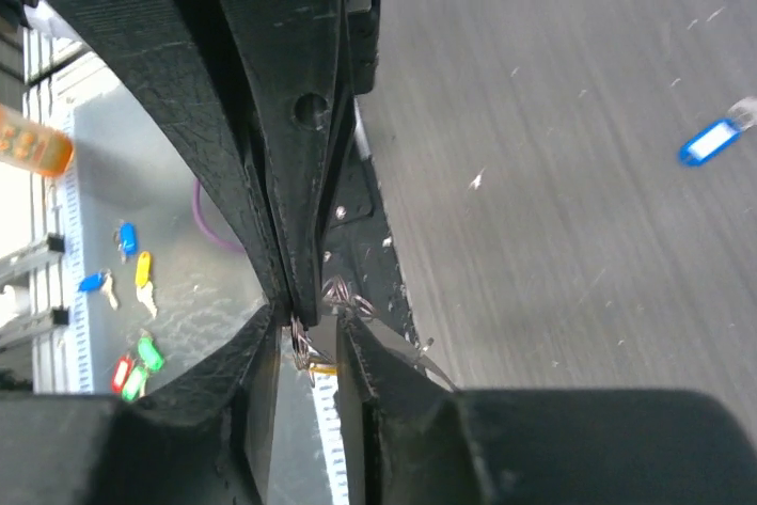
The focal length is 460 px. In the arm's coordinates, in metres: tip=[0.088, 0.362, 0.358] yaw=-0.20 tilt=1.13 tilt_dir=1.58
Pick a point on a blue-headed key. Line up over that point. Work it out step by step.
Blue-headed key: pixel (712, 140)
Spot straight below the gripper: (453, 347)
Error right in the image ≈ 0.227 m
Error up in the image ≈ 0.168 m
Image right, in the arm's axes = (cos(yaw), sin(yaw)) = (cos(-0.20), sin(-0.20)) = (0.980, -0.199)
Image up, in the arm's axes = (-sin(yaw), cos(yaw)) = (0.199, 0.980)
Move = error right × image right + error up × image up = 0.227 × (0.980, -0.199) + 0.168 × (0.199, 0.980) = (0.256, 0.119) m
New position = tip + move = (0.088, 0.362) + (0.256, 0.119) = (0.344, 0.481) m
Distance to move = √(0.256² + 0.119²) = 0.282 m
Lined up already (within 0.02 m)? 0.282 ≥ 0.02, so no
